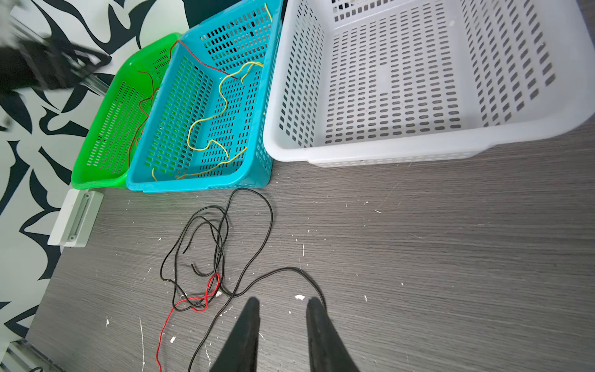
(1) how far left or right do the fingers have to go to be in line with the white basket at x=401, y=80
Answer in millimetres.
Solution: right: 166 millimetres
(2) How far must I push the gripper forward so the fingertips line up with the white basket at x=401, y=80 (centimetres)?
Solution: 27.6 centimetres
